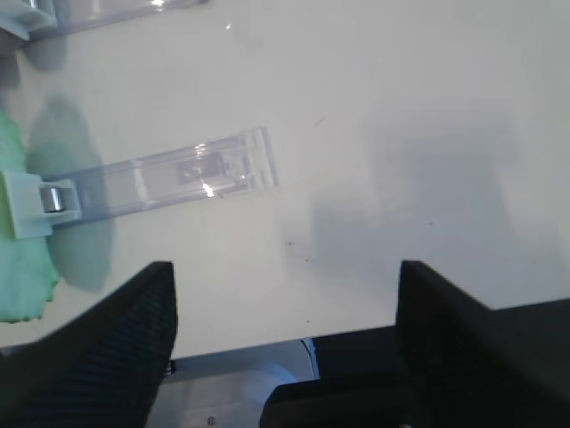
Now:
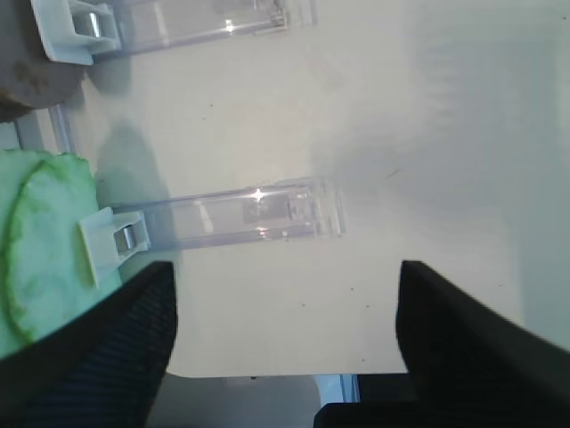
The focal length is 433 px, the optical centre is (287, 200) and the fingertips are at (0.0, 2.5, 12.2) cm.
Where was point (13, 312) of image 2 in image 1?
out of view
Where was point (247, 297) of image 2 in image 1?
[182, 263]
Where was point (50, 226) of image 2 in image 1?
out of view
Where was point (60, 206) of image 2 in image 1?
out of view
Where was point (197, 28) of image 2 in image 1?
[128, 6]
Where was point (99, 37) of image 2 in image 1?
[36, 9]
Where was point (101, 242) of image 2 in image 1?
[25, 197]
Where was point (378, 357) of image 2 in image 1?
[324, 316]
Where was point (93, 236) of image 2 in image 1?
[16, 190]
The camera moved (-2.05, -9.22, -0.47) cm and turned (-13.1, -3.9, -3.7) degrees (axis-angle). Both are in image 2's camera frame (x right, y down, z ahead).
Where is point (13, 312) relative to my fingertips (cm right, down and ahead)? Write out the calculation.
Same point in image 1: out of view, so can't triangulate
Depth by eye ~ 19.0 cm
Right of the camera = (x - centre x) * depth / focal length = (13 - 287) * 19.0 / 433 = -12.0 cm
Down from the camera = (y - centre y) * depth / focal length = (312 - 200) * 19.0 / 433 = 4.9 cm
Offset = (right, down, depth) - fingertips = (-12.0, 4.9, 19.0) - (0.0, 2.5, 12.2) = (-12.0, 2.4, 6.8) cm
Between the fingers? no
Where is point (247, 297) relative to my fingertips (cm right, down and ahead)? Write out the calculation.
Same point in image 1: (182, 263)
Lens distortion: small
With the camera's turn undone = (182, 263) rotated by (13.1, 3.9, 3.7) degrees = (213, 157)
Parallax in y = 157 - 297 = -140 px
Pixels from centre = 157 - 200 = -43 px
Depth = (focal length * move down - pixels from centre * move ahead) / parallax = (433 * (-9.22) - (-43) * (-0.47)) / (-140) = (-3992.26 - 20.21) / (-140) = -4012.47 / (-140) = 28.7 cm
Right of the camera = (x - centre x) * depth / focal length = (247 - 287) * 28.7 / 433 = -2.7 cm
Down from the camera = (y - centre y) * depth / focal length = (297 - 200) * 28.7 / 433 = 6.4 cm
Offset = (right, down, depth) - fingertips = (-2.7, 6.4, 28.7) - (0.0, 2.5, 12.2) = (-2.7, 3.9, 16.5) cm
Between the fingers? no
